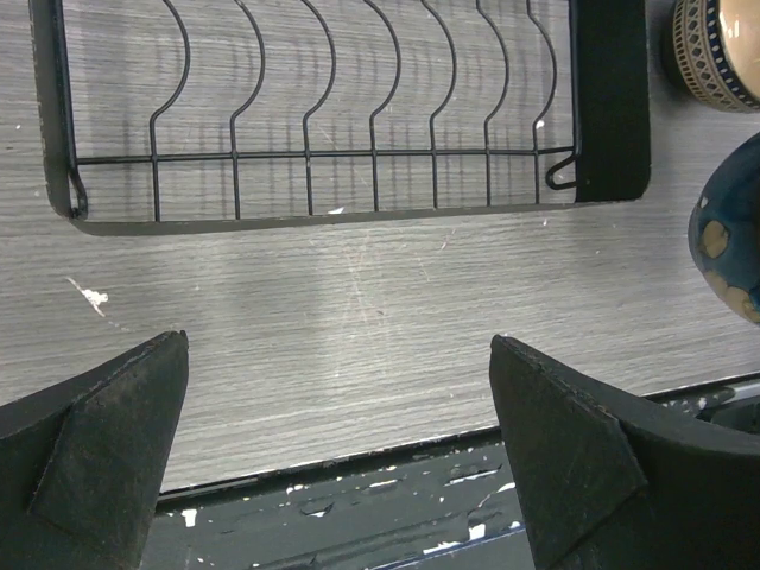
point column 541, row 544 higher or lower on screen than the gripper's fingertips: lower
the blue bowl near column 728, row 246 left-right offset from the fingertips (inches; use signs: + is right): 7.6
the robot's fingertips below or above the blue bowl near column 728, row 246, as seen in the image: below
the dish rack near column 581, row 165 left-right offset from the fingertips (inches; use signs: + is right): 5.8
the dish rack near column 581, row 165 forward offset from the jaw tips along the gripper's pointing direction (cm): 17.8
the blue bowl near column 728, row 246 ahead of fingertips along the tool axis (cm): 9.5
